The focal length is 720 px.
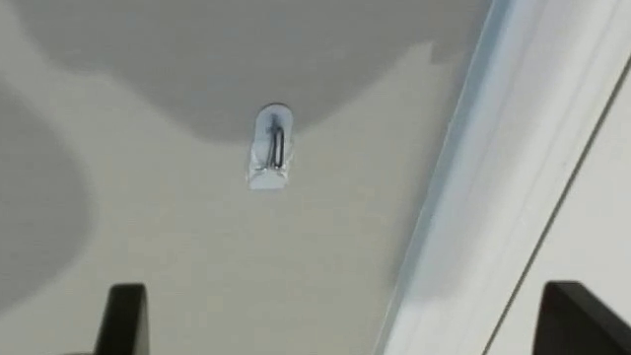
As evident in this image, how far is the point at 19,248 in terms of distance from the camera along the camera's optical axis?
1.074 feet

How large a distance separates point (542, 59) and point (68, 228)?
0.702 feet

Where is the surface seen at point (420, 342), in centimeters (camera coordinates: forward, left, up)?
(39.9, -5.6, -9.0)

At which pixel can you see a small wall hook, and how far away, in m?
(272, 147), 0.315 m

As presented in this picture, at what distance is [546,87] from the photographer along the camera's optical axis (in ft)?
1.024

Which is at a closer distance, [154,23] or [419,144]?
[154,23]

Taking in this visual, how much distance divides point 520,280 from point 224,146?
0.569 ft

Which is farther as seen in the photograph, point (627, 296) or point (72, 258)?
point (627, 296)

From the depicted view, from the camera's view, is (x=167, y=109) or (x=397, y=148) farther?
(x=397, y=148)

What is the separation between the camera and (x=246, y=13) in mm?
279

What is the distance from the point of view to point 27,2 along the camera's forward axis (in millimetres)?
262

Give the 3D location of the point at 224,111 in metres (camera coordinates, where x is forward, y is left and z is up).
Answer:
(0.302, 0.038, 0.027)

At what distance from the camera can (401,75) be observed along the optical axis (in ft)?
1.002

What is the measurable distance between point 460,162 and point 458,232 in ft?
0.131

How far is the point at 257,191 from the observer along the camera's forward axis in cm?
32.9

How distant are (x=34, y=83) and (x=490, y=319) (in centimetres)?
26.2

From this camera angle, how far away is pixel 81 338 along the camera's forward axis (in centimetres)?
36.8

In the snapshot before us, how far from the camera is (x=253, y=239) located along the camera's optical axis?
0.344 m
